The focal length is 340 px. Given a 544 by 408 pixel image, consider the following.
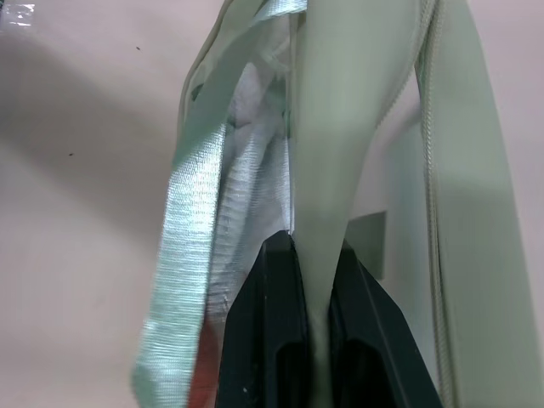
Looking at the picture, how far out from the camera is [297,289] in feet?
0.216

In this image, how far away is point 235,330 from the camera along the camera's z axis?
6.2 centimetres

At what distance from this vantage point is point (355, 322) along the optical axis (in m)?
0.062

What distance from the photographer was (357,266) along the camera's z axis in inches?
2.75

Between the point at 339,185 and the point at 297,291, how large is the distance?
0.91 inches

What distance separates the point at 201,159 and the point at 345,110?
0.160ft

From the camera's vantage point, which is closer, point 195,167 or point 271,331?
point 271,331

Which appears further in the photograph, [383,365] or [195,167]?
[195,167]

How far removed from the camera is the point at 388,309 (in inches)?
2.55

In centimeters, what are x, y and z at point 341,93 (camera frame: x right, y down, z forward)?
(1.5, -2.3, 7.0)

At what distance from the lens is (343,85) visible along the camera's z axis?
70 mm

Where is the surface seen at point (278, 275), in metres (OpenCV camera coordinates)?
(0.002, 0.014, 0.068)

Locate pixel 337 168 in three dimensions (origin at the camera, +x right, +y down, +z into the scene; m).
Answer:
(0.014, -0.007, 0.069)

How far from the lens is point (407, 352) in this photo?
5.9 cm

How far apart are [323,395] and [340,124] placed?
55 mm

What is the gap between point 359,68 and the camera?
0.232 feet

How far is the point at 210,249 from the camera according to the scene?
10.0cm

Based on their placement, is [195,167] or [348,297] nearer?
[348,297]

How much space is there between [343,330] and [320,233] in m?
0.019
